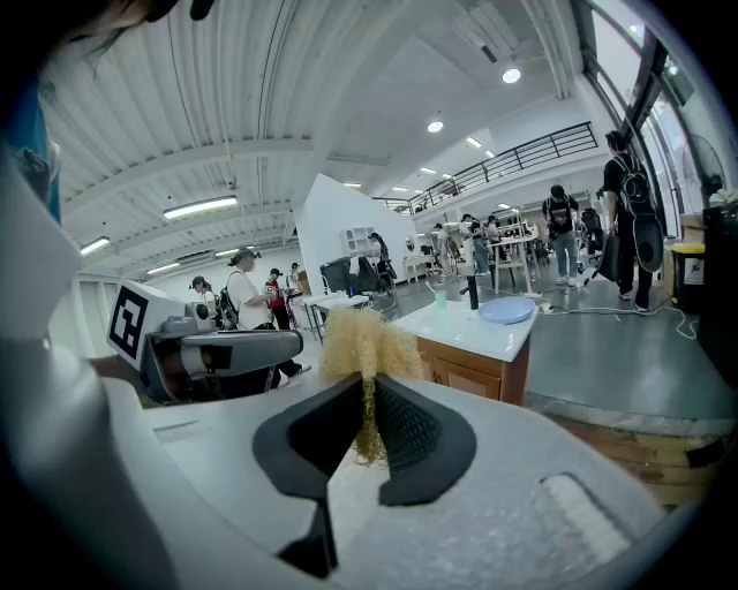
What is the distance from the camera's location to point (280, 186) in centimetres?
262.7

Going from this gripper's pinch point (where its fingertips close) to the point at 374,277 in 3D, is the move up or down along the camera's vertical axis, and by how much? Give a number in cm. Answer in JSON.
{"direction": "up", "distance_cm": 26.9}

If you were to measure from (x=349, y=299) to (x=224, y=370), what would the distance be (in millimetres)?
1884

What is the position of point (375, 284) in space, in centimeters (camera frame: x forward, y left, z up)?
(276.4, -10.4, 10.7)

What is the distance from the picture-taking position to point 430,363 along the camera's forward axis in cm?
70.4

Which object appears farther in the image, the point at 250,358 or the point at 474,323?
the point at 474,323

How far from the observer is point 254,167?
1915 mm

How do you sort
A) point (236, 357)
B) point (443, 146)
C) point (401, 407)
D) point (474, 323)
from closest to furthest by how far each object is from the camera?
point (401, 407)
point (236, 357)
point (474, 323)
point (443, 146)

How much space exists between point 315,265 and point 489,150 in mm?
6590

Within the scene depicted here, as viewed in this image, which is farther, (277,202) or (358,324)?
(277,202)

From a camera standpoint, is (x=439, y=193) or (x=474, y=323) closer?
(x=474, y=323)

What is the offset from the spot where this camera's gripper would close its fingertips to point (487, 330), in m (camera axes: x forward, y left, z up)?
(0.484, -0.463, -0.099)

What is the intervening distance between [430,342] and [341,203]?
4221 millimetres

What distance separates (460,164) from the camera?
5.149m

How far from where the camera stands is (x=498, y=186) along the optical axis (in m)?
4.140

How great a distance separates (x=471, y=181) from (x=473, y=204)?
3.058 ft

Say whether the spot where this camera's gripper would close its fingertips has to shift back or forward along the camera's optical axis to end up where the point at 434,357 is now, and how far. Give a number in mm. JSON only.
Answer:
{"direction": "forward", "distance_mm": 575}

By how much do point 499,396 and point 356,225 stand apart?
4.439m

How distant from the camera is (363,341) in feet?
0.356

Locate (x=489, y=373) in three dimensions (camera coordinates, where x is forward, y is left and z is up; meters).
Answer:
(0.478, -0.398, -0.275)

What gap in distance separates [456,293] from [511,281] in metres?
0.991

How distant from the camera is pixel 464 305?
0.884 meters

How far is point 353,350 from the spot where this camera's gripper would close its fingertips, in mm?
15

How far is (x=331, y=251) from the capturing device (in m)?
3.811

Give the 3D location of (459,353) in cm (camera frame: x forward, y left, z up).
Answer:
(57.3, -32.9, -22.7)

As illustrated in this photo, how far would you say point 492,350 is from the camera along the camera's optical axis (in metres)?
0.462

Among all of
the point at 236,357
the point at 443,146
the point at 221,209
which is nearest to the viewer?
the point at 236,357
